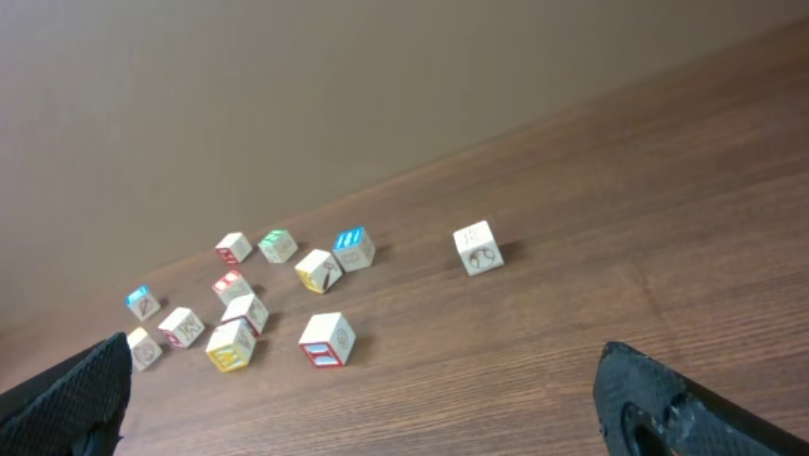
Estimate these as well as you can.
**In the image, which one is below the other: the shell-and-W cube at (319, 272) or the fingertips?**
the fingertips

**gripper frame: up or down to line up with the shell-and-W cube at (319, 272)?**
down

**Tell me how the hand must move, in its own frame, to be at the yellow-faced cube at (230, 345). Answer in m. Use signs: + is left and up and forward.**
0.119, -0.231, 0.255

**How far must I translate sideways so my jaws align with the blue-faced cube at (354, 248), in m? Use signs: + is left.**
0.012

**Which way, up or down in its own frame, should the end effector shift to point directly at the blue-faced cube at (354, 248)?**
down

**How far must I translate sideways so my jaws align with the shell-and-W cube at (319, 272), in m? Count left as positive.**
0.045

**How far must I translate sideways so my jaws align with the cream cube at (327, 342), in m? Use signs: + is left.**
0.029

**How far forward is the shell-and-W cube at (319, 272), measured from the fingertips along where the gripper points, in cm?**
32.4

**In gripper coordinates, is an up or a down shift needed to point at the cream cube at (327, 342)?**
down

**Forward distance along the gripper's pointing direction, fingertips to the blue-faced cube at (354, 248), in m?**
0.334

